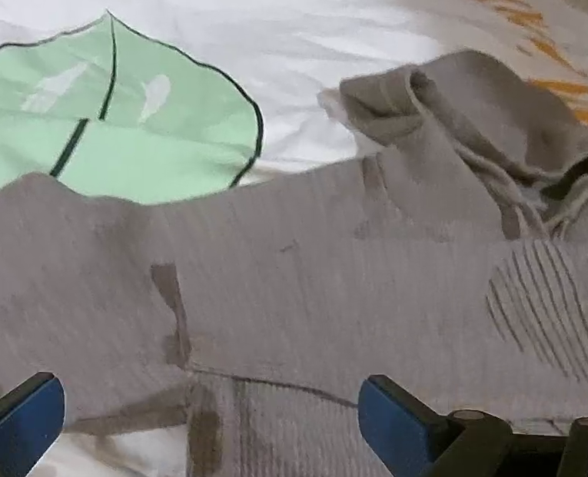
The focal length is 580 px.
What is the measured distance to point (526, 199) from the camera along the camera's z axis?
0.344 meters

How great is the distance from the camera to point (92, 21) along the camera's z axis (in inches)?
16.46

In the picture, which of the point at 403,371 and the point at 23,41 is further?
the point at 23,41

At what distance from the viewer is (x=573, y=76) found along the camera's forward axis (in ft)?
1.808

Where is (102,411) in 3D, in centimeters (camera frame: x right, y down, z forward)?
(-7.2, 6.7, 20.5)

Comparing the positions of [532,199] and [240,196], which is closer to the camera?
[240,196]

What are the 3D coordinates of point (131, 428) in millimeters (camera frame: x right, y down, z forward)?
(-62, 75, 210)

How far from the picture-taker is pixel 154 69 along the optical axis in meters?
0.392

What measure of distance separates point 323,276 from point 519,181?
0.600 feet

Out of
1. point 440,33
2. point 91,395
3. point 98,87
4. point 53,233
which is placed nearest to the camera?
point 91,395

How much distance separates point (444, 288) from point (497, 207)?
79 millimetres

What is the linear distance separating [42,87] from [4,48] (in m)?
0.060

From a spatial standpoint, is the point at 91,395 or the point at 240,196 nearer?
the point at 91,395

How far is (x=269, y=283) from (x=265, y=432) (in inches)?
3.05

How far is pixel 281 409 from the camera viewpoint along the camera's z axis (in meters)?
0.230

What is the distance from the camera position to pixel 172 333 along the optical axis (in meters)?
0.236

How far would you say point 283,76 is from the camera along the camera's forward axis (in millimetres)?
414

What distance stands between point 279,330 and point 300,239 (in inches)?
2.34

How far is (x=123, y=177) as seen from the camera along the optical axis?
30.1 centimetres

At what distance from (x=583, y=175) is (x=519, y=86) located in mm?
136

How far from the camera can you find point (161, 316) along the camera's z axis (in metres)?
0.240

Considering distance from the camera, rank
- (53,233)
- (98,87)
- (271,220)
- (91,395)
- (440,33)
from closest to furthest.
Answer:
(91,395)
(53,233)
(271,220)
(98,87)
(440,33)

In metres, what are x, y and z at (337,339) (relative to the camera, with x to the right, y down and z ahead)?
(0.021, 0.047, 0.262)
